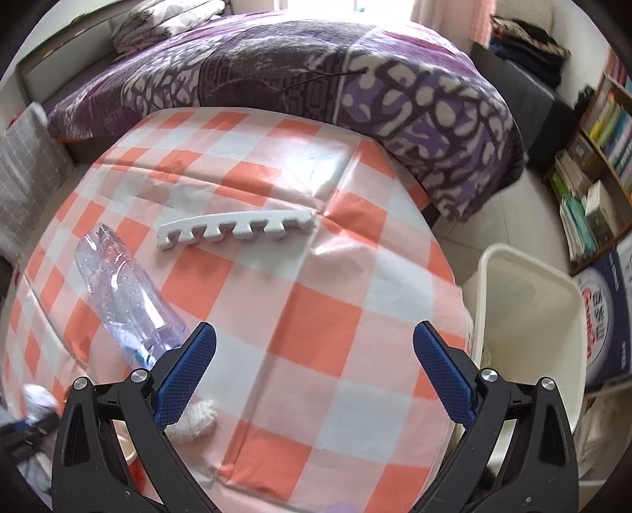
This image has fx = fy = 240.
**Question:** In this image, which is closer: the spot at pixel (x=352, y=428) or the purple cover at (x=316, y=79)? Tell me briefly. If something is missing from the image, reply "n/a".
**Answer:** That would be the spot at pixel (x=352, y=428).

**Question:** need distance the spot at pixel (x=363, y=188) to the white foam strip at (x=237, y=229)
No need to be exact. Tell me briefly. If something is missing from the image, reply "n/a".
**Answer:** It comes to 14 cm.

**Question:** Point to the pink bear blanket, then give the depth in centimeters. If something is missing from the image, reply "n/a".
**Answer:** n/a

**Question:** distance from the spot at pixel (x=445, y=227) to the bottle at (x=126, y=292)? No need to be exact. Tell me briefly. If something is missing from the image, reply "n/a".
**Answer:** Best guess: 63 cm.

